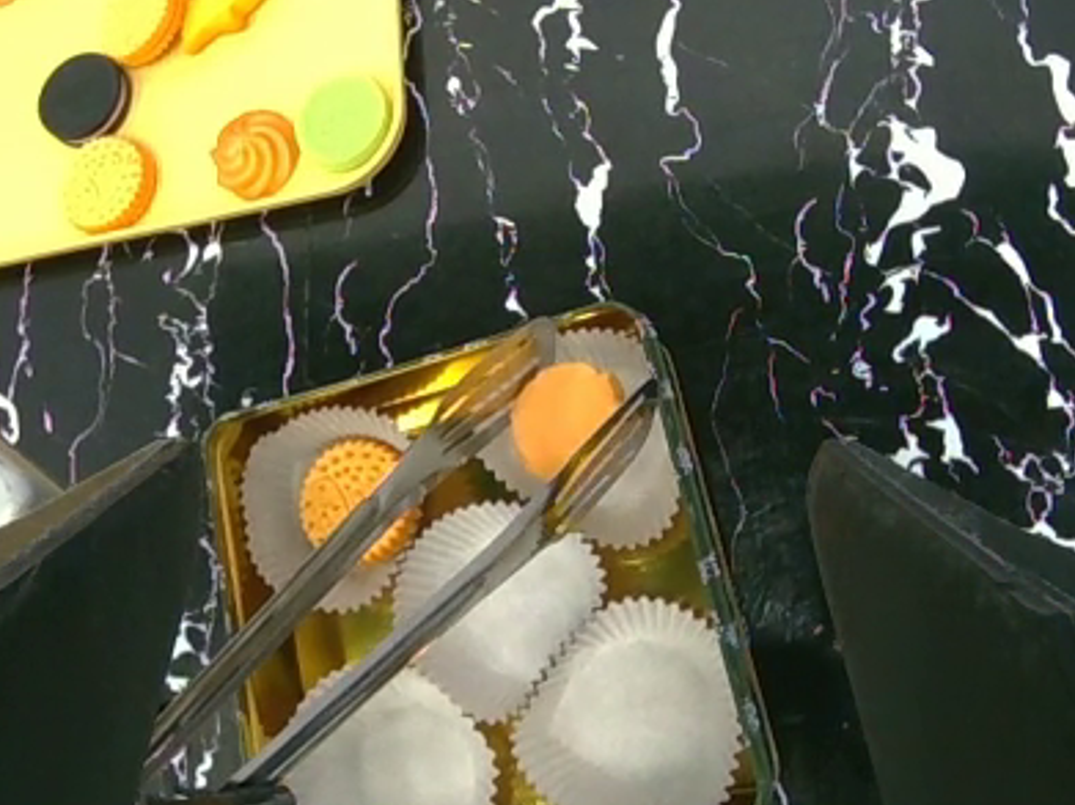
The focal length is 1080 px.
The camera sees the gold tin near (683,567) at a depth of 36.8 centimetres.
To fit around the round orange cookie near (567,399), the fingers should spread 4.1 centimetres.
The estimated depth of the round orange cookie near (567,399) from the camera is 37.8 centimetres.
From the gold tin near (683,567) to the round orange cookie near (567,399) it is 7.0 centimetres.
